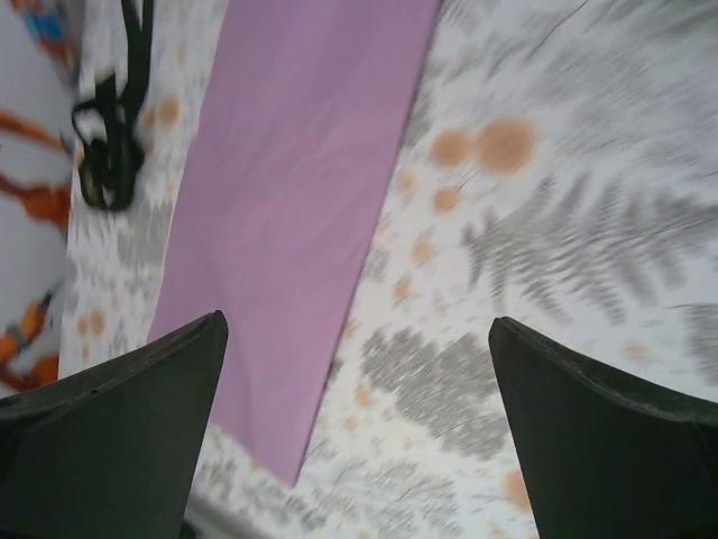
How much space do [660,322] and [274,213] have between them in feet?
1.06

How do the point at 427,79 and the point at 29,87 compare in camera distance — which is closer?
the point at 427,79

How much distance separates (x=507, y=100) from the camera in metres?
0.31

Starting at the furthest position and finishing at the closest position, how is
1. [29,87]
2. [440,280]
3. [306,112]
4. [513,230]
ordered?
1. [29,87]
2. [306,112]
3. [440,280]
4. [513,230]

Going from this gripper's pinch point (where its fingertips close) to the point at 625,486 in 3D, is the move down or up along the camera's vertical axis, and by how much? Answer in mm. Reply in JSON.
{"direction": "down", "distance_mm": 17}

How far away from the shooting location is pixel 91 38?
2.068 feet

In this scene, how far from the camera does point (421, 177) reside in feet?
1.13

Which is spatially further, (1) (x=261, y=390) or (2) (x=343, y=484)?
(1) (x=261, y=390)

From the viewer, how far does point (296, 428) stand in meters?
0.41

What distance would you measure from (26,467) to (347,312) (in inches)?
12.63

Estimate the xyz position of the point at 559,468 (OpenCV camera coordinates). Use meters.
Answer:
(0.044, 0.044, 0.097)

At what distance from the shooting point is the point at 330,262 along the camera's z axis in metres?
0.39

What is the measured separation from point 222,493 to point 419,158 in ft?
1.29

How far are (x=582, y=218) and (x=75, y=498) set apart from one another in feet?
0.96

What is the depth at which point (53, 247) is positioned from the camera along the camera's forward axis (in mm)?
703

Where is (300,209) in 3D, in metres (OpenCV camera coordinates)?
(-0.057, -0.054, 0.410)

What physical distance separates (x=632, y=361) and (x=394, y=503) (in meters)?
0.21

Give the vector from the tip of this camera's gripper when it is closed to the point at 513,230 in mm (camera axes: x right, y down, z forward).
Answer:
(108, -45, 158)

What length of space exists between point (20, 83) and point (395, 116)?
617mm

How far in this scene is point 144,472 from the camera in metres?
0.09

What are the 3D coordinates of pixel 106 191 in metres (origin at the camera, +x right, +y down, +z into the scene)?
(-0.335, -0.100, 0.574)

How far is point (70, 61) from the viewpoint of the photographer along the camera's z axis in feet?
2.27

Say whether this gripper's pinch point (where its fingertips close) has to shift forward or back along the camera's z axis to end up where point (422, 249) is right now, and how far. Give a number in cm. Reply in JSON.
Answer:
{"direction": "forward", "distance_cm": 19.5}

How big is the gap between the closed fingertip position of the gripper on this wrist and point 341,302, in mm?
235

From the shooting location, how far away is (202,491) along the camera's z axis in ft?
1.57

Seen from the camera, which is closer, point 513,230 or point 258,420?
point 513,230

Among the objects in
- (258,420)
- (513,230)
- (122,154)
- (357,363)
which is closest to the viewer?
(513,230)
